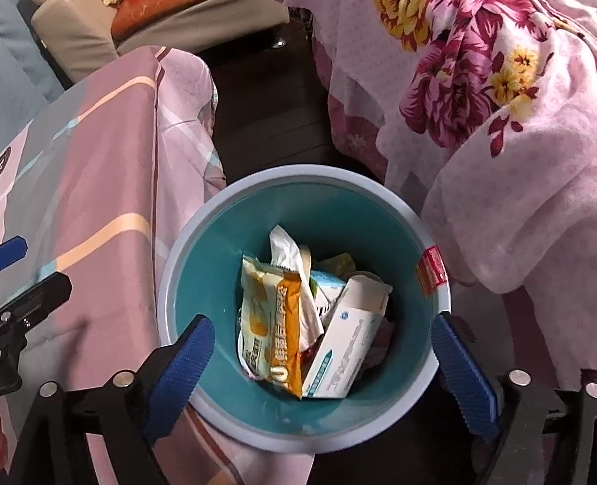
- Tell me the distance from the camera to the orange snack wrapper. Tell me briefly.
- About 26.1 centimetres from the camera.
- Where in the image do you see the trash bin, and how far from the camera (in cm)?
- 183,260, 25.1 centimetres
